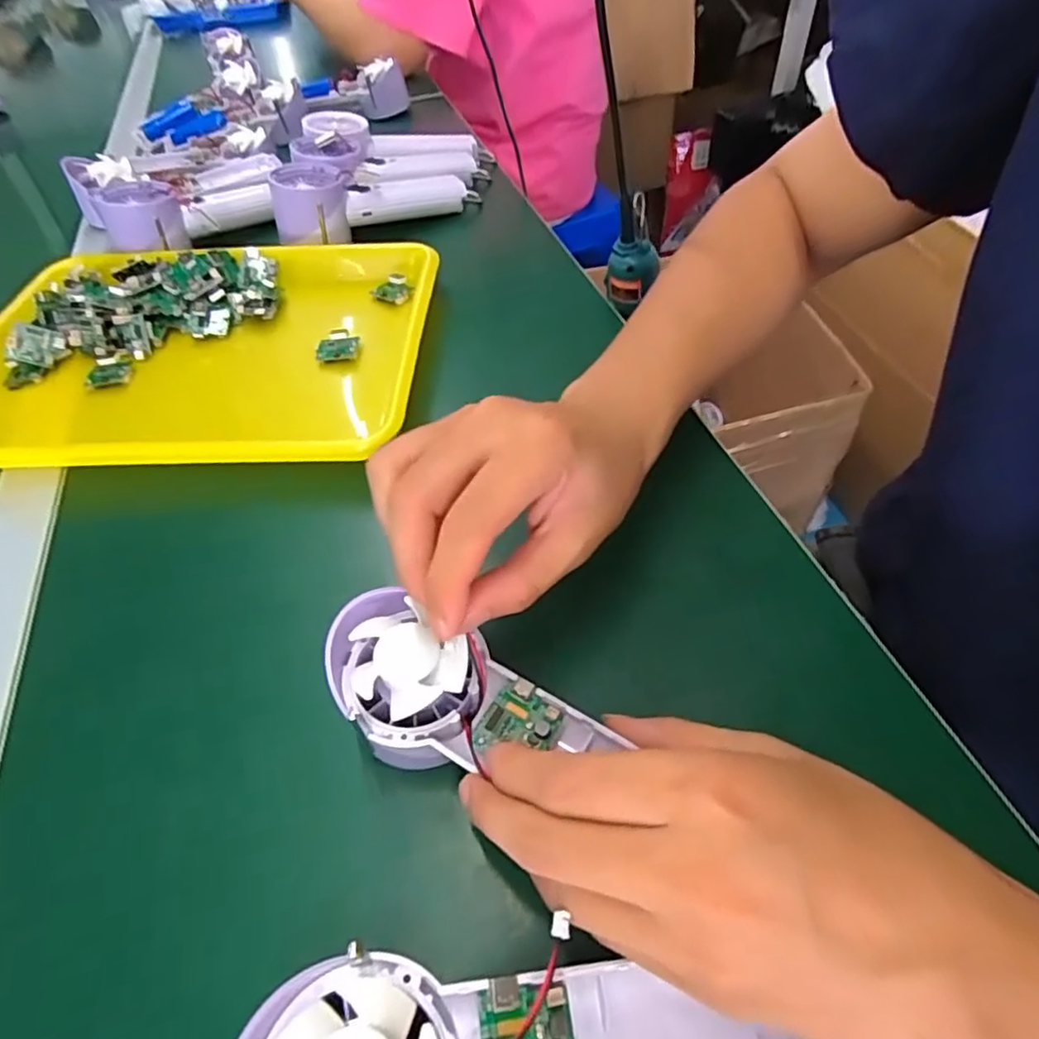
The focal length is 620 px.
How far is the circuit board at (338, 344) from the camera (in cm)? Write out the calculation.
Edges: (316, 348), (360, 348)
Physical span ≈ 3.3 cm
Span in the image = 360 - 316 = 44 px
Depth = focal length · physical span / span in the image = 620 · 3.3 / 44 = 46.5 cm
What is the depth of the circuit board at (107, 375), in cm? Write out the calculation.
Edges: (87, 378), (132, 371)
Physical span ≈ 3.4 cm
Span in the image = √((132 - 87)² + (378 - 371)²) = 46 px
Depth = focal length · physical span / span in the image = 620 · 3.4 / 46 = 45.8 cm
